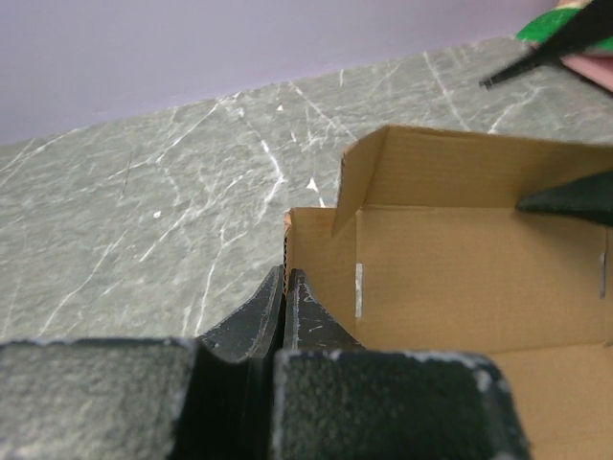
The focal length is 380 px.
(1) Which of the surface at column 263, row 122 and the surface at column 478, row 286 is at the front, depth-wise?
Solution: Pretty sure it's the surface at column 478, row 286.
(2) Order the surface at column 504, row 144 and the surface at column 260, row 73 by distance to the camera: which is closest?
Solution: The surface at column 504, row 144 is nearer the lens.
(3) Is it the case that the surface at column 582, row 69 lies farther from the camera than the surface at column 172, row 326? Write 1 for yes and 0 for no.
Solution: 1
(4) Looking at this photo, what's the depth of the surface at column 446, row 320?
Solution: The camera is 21.6 centimetres from the surface at column 446, row 320.
